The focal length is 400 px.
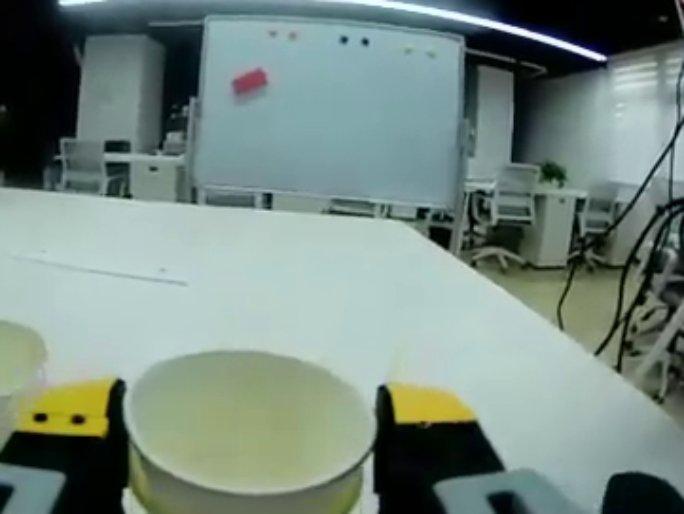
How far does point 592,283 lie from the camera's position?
3240mm

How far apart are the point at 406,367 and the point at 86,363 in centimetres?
26.9

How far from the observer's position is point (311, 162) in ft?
4.14

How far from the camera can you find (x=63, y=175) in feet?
9.35

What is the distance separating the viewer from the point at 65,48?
162.17 inches

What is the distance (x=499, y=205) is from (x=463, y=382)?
135.77 inches

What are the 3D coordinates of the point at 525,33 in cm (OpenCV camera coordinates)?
(226.9, -239.4, 374.0)

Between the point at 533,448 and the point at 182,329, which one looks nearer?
the point at 533,448

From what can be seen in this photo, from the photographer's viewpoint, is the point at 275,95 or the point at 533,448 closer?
the point at 533,448

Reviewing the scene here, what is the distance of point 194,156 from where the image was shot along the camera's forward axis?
4.012 feet

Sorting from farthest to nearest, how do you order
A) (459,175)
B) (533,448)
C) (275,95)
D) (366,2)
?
(366,2) → (459,175) → (275,95) → (533,448)

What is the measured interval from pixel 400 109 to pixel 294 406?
1258 millimetres

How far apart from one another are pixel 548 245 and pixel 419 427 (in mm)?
4094

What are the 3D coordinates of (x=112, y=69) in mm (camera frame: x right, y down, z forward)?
(-3250, -2682, 4602)

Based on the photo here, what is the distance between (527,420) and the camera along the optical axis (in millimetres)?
269

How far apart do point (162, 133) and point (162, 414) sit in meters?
6.45

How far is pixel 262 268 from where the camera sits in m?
0.58

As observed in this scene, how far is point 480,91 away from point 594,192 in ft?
8.16

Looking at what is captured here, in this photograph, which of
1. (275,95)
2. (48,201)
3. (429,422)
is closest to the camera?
(429,422)

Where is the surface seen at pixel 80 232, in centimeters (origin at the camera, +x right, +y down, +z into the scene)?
(-47.8, -3.3, 62.4)

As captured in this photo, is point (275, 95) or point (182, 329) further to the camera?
point (275, 95)

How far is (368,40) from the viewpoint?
1175 millimetres

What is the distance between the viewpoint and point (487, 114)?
537.6cm
